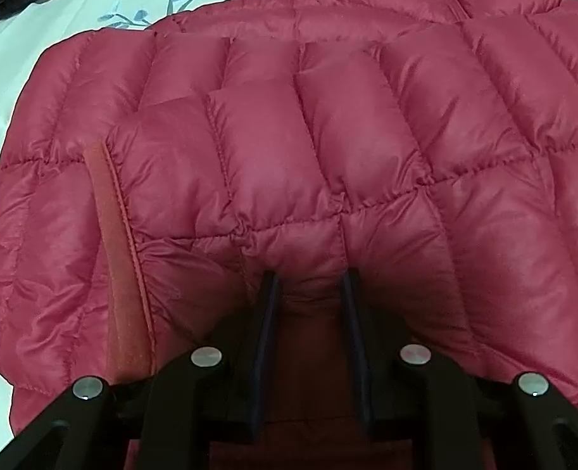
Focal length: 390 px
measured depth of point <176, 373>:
0.073 m
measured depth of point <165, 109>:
0.126 m
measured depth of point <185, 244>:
0.112 m
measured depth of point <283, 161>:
0.110 m
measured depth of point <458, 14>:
0.188 m
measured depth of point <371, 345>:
0.080 m
